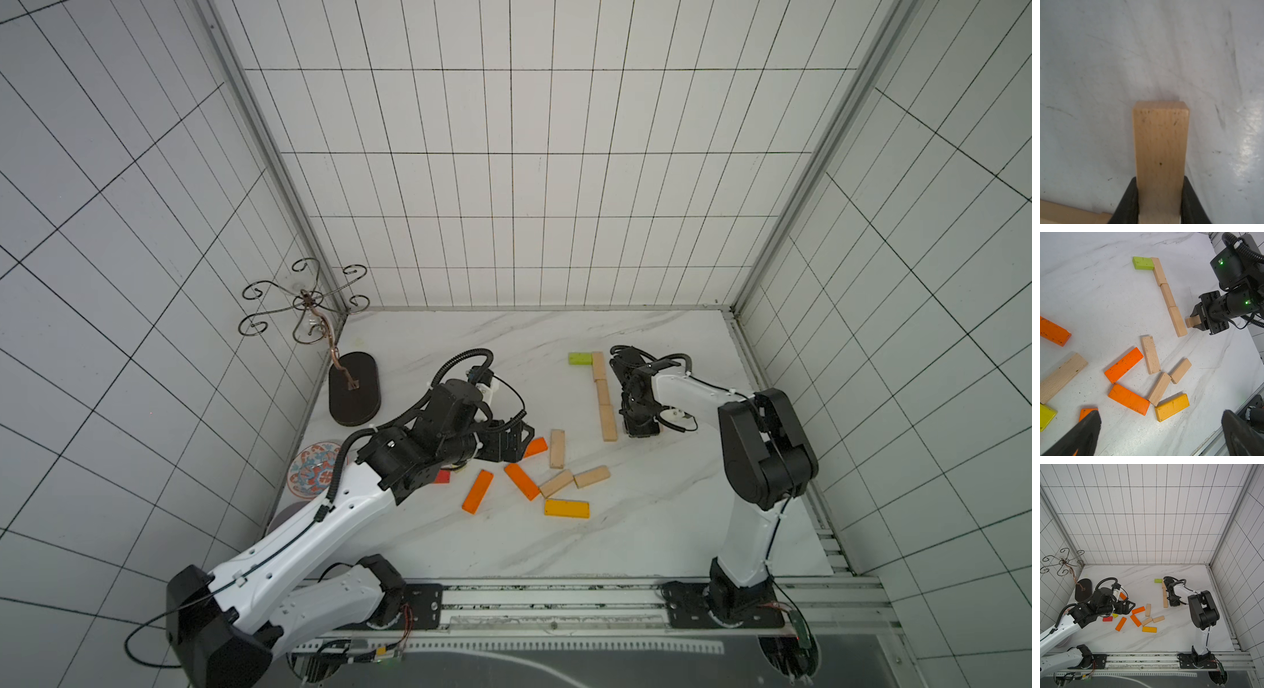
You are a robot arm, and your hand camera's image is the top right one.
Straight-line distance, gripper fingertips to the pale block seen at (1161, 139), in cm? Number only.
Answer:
4.6
